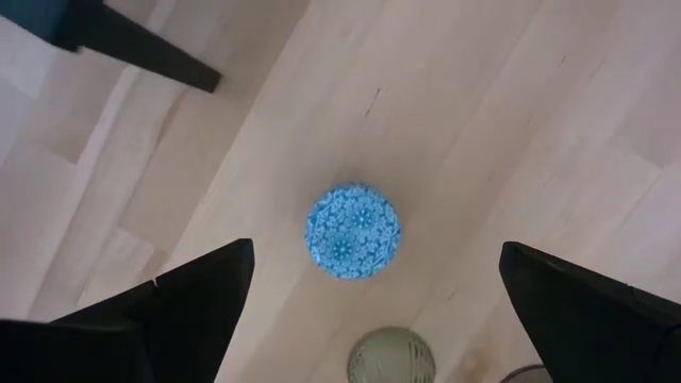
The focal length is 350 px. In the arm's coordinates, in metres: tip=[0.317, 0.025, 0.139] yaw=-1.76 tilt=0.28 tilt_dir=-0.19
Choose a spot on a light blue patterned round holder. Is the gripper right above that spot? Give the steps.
Light blue patterned round holder: pixel (351, 231)
Where the gripper would land: (360, 213)
Error right in the picture ≈ -0.006 m
Error up in the picture ≈ -0.012 m
Picture right, in the arm's axes = (cos(yaw), sin(yaw)) = (cos(-1.76), sin(-1.76)) = (-0.188, -0.982)
Picture up, in the arm's axes = (-sin(yaw), cos(yaw)) = (0.982, -0.188)
Move = error right × picture right + error up × picture up = -0.006 × (-0.188, -0.982) + (-0.012) × (0.982, -0.188) = (-0.011, 0.008) m
Target = tip + move = (0.317, 0.025) + (-0.011, 0.008) = (0.306, 0.033) m
Distance to move = √((-0.011)² + 0.008²) = 0.014 m
Lined up (within 0.02 m)? 0.014 < 0.02, so yes
